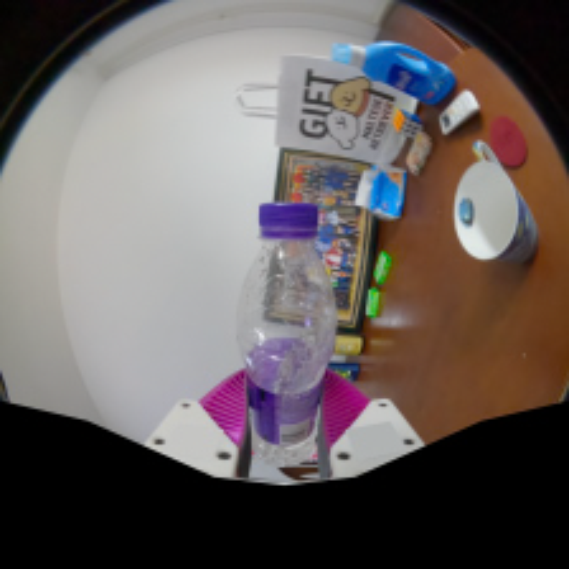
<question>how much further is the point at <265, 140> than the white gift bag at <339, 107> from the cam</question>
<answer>Roughly 28.0 cm farther from the camera.</answer>
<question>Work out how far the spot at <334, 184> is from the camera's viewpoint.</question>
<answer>The camera is 65.9 cm from the spot at <334, 184>.</answer>
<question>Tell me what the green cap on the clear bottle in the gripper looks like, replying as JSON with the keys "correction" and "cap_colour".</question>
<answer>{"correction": "The cap on the clear bottle is not green.", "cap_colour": "purple"}</answer>
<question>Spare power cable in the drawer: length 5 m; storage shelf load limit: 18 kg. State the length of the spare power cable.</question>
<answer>The spare power cable is 5 m long.</answer>
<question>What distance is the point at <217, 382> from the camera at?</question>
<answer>Maybe 87.6 cm.</answer>
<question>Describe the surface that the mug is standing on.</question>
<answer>The mug is on a brown, wooden-looking tabletop.</answer>
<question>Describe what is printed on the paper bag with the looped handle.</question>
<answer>It has the word GIFT in large dark letters, along with cartoon animals and smaller text.</answer>
